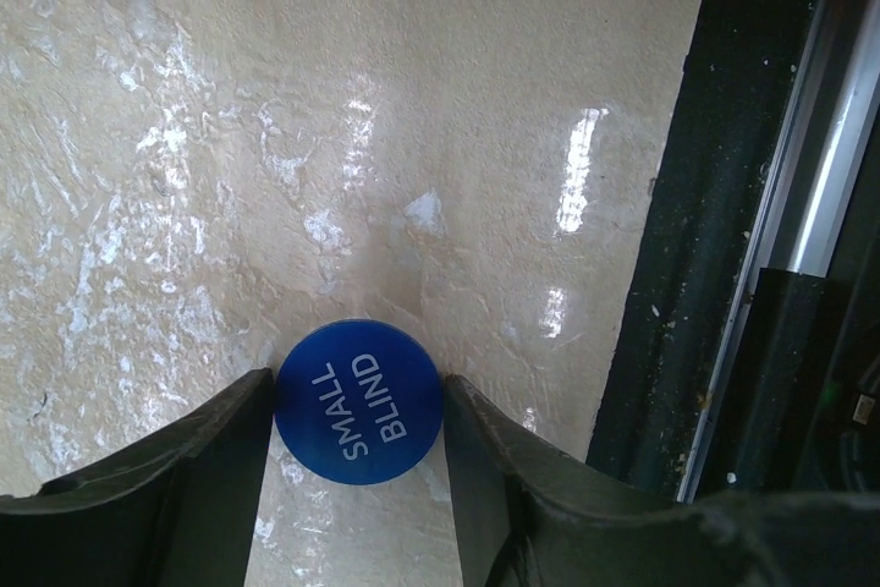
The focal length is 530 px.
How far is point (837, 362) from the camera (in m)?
0.14
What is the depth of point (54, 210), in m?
0.15
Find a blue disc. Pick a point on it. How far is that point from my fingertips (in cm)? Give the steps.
Where the fingertips would meet: at (358, 383), depth: about 14.8 cm
Blue disc: at (357, 405), depth: about 14.3 cm
Ahead = object depth - fingertip depth = 14.3 - 14.8 = -0.5 cm
Right of the fingertips: about 0.0 cm
Down from the fingertips: about 0.5 cm
Straight-line distance = sqrt(ahead^2 + right^2 + down^2) = sqrt((-0.5)^2 + 0.0^2 + 0.5^2) = 0.7 cm
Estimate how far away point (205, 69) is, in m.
0.14
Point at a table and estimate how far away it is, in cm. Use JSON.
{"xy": [104, 184], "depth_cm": 14.6}
